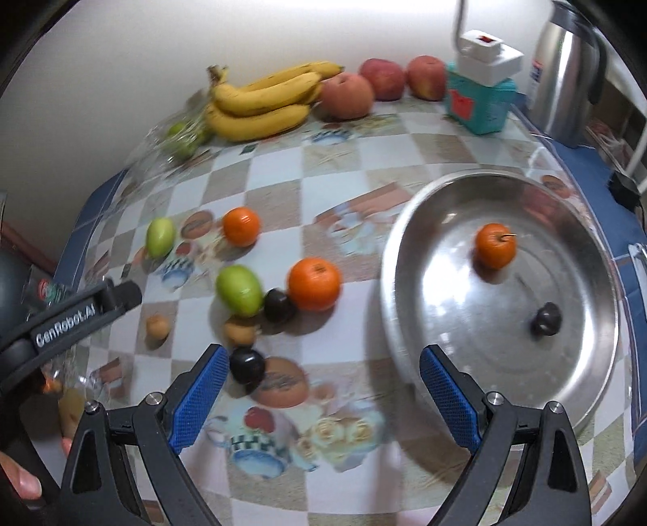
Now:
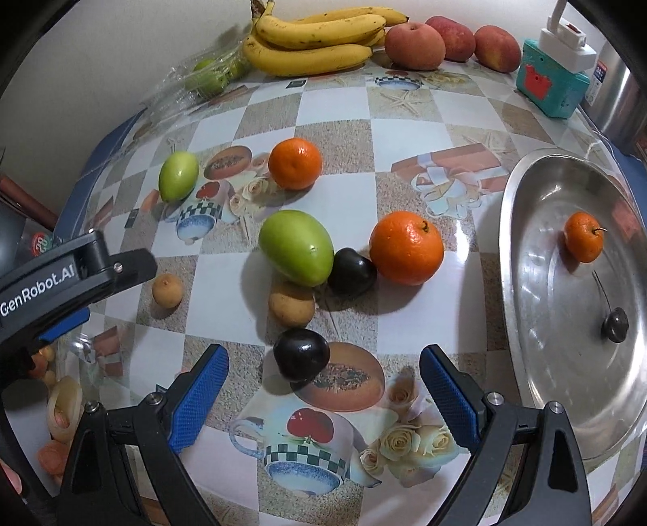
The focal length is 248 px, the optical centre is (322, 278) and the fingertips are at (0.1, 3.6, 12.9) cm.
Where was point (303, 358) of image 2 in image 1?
[246, 367]
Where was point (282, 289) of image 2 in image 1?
[230, 320]
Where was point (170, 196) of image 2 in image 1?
[156, 254]
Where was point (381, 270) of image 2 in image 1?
[296, 303]
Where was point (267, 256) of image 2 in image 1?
[220, 298]
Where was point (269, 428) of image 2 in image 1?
[231, 423]
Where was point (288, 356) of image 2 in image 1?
[237, 367]
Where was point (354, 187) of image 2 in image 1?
[284, 241]
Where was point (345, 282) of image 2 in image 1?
[272, 313]
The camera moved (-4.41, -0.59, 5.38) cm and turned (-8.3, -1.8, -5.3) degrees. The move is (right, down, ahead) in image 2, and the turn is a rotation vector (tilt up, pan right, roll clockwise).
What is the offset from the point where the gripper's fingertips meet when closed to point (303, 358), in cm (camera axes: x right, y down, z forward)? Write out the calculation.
In image 1: (246, 367)
Lens distortion: too large to triangulate
Depth ~ 11.8 cm
Right of the camera ~ -0.9 cm
Down from the camera ~ 4.0 cm
Offset = (right, down, depth) - fingertips = (-0.9, 4.0, 11.8) - (0.1, 3.6, 12.9) = (-1.0, 0.4, -1.1) cm
Between the fingers? yes
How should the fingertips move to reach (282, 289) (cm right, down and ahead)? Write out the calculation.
In image 1: (230, 320)
Lens distortion: too large to triangulate
Depth ~ 12.9 cm
Right of the camera = (x - centre x) * depth / focal length = (282 - 322) * 12.9 / 248 = -2.1 cm
Down from the camera = (y - centre y) * depth / focal length = (289 - 278) * 12.9 / 248 = 0.6 cm
Offset = (right, down, depth) - fingertips = (-2.1, 0.6, 12.9) - (0.1, 3.6, 12.9) = (-2.2, -3.0, 0.0) cm
Between the fingers? no
